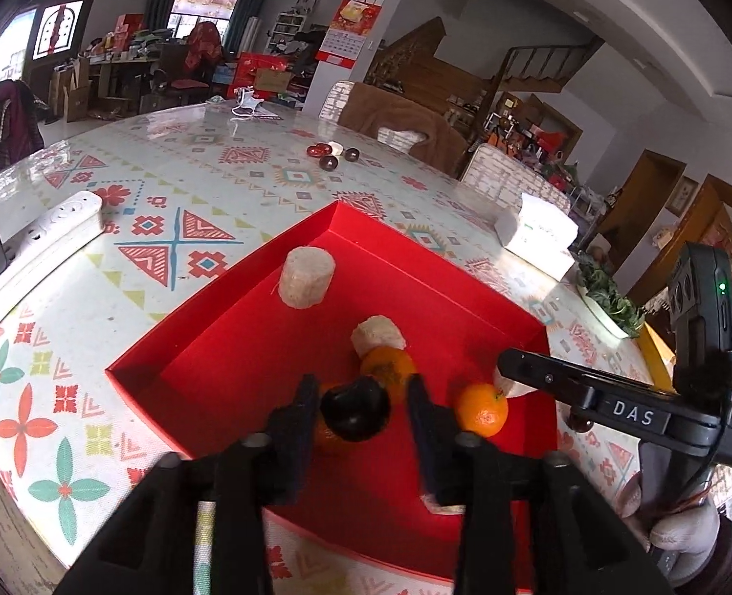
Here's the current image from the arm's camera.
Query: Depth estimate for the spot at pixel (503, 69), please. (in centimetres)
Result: about 273.1 centimeters
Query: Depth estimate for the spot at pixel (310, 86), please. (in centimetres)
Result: about 212.6 centimeters
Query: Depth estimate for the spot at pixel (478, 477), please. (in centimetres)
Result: about 6.0 centimeters
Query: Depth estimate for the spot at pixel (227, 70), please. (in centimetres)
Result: about 235.9 centimeters
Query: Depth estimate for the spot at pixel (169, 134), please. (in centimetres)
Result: about 35.1 centimeters
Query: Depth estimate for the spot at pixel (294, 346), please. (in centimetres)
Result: about 17.7 centimeters
